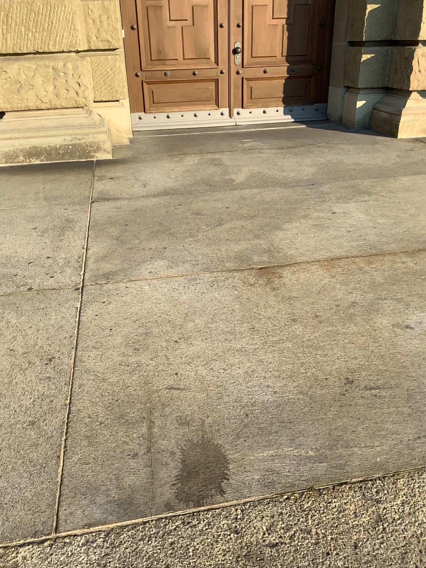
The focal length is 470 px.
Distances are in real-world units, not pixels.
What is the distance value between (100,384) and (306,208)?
2152 mm

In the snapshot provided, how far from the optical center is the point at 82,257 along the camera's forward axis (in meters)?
2.71

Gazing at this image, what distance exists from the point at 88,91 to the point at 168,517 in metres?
4.39

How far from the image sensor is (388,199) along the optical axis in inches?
138

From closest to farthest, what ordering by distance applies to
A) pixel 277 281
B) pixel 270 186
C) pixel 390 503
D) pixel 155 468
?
pixel 390 503 < pixel 155 468 < pixel 277 281 < pixel 270 186

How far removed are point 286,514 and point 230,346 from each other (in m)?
0.77

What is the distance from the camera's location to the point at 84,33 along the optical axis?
4.48 meters

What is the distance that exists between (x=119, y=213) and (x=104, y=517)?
240 cm

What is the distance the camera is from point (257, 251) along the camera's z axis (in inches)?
108

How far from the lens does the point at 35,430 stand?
152 centimetres

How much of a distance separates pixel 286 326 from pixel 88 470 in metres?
1.01

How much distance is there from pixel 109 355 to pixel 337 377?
89 centimetres

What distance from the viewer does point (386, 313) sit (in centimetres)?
210

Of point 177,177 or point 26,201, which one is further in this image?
point 177,177

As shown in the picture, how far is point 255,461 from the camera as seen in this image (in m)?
1.39

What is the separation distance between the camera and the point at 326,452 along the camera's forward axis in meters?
1.41

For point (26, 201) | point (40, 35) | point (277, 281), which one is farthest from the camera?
point (40, 35)

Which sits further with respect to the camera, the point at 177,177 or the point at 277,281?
the point at 177,177

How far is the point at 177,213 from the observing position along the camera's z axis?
331 cm

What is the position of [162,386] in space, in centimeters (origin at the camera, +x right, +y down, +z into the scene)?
(-18, 39, 171)

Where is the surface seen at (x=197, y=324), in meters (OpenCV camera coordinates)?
(-0.06, 0.20, 2.07)

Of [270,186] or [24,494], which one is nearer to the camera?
[24,494]

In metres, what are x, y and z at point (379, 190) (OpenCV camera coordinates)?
(1.32, -0.69, 3.71)
